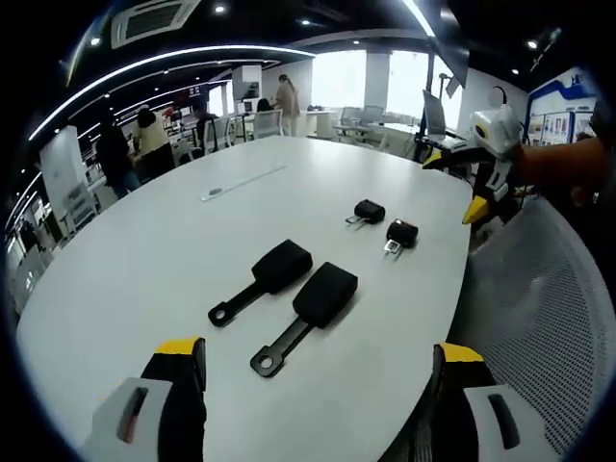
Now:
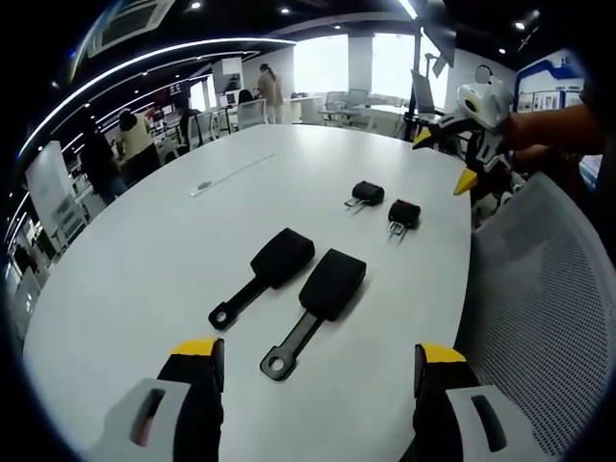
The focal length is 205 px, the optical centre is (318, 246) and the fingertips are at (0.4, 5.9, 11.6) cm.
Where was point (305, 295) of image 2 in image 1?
[298, 303]
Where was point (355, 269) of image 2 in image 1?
[348, 282]
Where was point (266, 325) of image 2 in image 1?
[260, 326]
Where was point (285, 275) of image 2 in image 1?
[282, 282]
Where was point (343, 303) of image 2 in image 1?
[333, 312]
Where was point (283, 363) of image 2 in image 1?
[272, 362]
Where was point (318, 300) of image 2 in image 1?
[310, 308]
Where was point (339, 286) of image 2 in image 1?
[331, 296]
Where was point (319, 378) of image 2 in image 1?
[304, 379]
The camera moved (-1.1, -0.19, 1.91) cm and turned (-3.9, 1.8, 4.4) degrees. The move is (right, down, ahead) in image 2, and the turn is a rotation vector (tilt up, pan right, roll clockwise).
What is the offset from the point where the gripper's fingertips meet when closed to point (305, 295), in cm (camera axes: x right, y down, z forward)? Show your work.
Same point in image 1: (298, 303)
Lens distortion: small
Corrected for the turn = (298, 303) rotated by (3.9, -1.8, -4.4) degrees = (296, 290)
Disparity in x = 296 - 305 = -9 px, too small to triangulate
Depth by eye ~ 20.9 cm
Right of the camera ~ -1.3 cm
Down from the camera ~ 5.2 cm
From the fingertips = (right, down, depth) - fingertips = (-1.3, 5.2, 20.9) - (0.4, 5.9, 11.6) = (-1.7, -0.7, 9.3) cm
Would the fingertips close on that exact spot? no
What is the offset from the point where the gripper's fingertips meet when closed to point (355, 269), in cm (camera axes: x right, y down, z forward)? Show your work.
Same point in image 1: (348, 282)
Lens distortion: small
Corrected for the turn = (348, 282) rotated by (3.9, -1.8, -4.4) degrees = (343, 266)
Disparity in x = 343 - 355 = -12 px
Pixels from centre = 343 - 318 = 25 px
Depth = (focal length * move right - pixels from centre * move ahead) / disparity = (205 * (-1.1) - 25 * 1.91) / (-12) = (-225.5 - 47.75) / (-12) = -273.25 / (-12) = 22.8 cm
Right of the camera = (x - centre x) * depth / focal length = (355 - 318) * 22.8 / 205 = 4.1 cm
Down from the camera = (y - centre y) * depth / focal length = (269 - 246) * 22.8 / 205 = 2.6 cm
From the fingertips = (right, down, depth) - fingertips = (4.1, 2.6, 22.8) - (0.4, 5.9, 11.6) = (3.7, -3.3, 11.2) cm
Would the fingertips close on that exact spot? no
